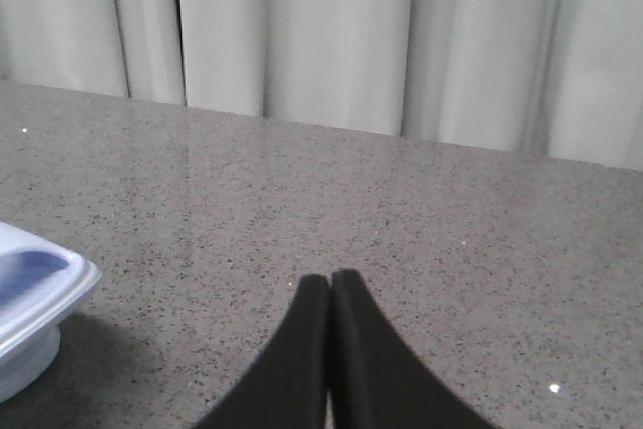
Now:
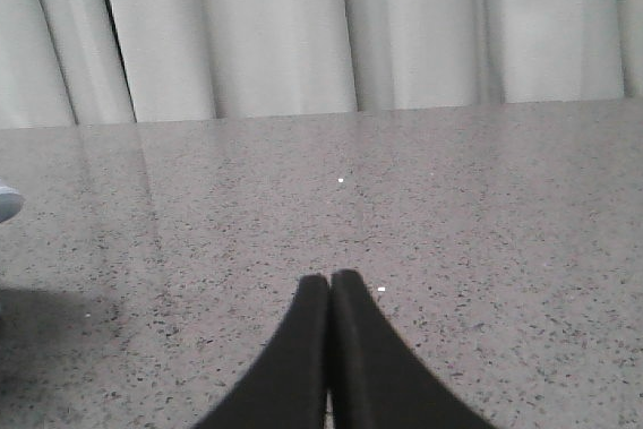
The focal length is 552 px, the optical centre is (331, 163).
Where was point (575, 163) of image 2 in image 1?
[603, 258]
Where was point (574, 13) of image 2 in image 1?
[636, 85]
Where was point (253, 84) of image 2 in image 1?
[303, 88]
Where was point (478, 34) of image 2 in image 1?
[535, 85]
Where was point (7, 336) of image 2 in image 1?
[65, 369]
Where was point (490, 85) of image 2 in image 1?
[536, 134]
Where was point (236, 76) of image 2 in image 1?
[288, 77]
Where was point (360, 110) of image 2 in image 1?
[403, 135]
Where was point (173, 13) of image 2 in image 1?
[239, 10]
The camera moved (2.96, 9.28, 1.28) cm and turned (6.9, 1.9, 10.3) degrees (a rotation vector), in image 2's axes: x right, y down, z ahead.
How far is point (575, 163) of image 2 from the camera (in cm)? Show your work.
In image 1: (603, 258)
Lens distortion: small
With the camera's turn undone = (603, 258) rotated by (-6.9, -1.9, -10.3) degrees = (605, 276)
Parallax in y = 276 - 163 = 113 px
Pixels from centre = 276 - 163 = 113 px
Depth = (focal length · move down - pixels from centre · move ahead) / parallax = (552 · 9.28 - 113 · 1.28) / 113 = (5122.56 - 144.64) / 113 = 4977.92 / 113 = 44.1 cm
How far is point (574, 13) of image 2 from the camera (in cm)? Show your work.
In image 1: (636, 85)
Lens distortion: small
With the camera's turn undone = (636, 85) rotated by (-6.9, -1.9, -10.3) degrees = (596, 103)
Parallax in y = 103 - 13 = 90 px
Pixels from centre = 103 - 163 = -60 px
Depth = (focal length · move down - pixels from centre · move ahead) / parallax = (552 · 9.28 - (-60) · 1.28) / 90 = (5122.56 - (-76.8)) / 90 = 5199.36 / 90 = 57.8 cm
